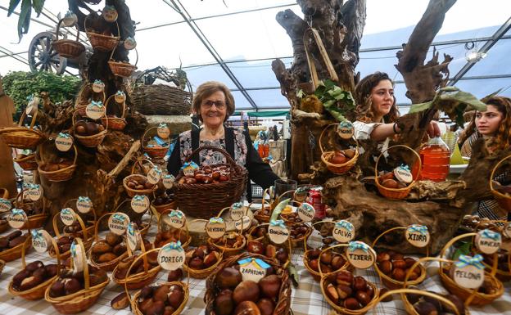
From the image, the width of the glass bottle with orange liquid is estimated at 10.9cm.
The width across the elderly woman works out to 43.9cm.
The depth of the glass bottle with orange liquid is 109.0cm.
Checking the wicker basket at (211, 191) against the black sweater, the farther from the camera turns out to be the black sweater.
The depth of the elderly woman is 145.0cm.
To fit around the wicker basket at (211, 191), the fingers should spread 28.1cm.
